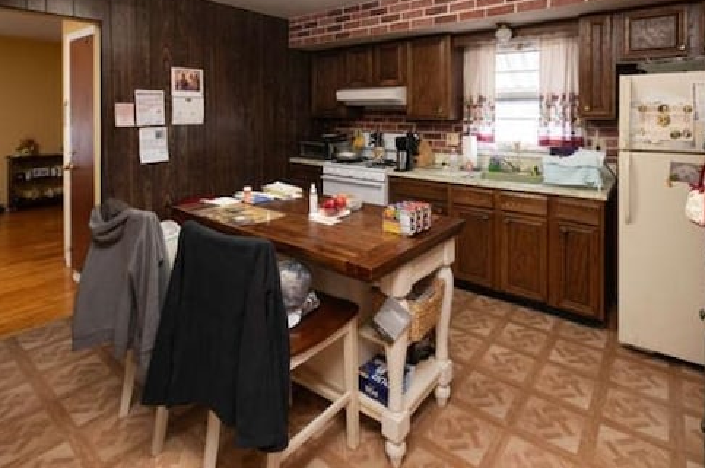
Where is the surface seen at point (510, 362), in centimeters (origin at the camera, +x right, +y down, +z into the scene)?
(90, 73, 277)

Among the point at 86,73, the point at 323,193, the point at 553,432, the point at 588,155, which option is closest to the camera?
the point at 553,432

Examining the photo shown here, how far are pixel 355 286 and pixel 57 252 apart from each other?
4197mm

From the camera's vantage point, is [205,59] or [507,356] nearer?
[507,356]

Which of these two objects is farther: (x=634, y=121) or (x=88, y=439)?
(x=634, y=121)

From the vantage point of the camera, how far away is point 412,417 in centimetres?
225

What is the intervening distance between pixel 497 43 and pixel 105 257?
327 cm

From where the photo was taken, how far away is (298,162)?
196 inches

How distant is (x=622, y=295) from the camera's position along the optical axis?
2.85 meters

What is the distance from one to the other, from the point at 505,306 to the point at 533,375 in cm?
102

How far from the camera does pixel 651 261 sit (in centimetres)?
272

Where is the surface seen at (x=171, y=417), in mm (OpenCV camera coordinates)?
(-833, 851, 2296)

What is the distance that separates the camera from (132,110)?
3.79m

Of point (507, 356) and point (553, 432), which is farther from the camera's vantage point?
point (507, 356)

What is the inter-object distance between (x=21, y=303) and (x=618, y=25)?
182 inches

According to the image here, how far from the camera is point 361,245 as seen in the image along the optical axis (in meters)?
1.93

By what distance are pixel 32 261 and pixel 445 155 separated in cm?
402

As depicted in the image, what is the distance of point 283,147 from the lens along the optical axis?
5.00 meters

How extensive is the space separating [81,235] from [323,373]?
3119 millimetres

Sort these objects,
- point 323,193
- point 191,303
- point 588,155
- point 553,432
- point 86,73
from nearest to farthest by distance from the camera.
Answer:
point 191,303
point 553,432
point 588,155
point 86,73
point 323,193

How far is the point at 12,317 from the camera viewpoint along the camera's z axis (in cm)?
349

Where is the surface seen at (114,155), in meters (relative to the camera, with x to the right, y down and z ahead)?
(-1.77, -0.59, 3.76)

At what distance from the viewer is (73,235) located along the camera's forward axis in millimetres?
4458
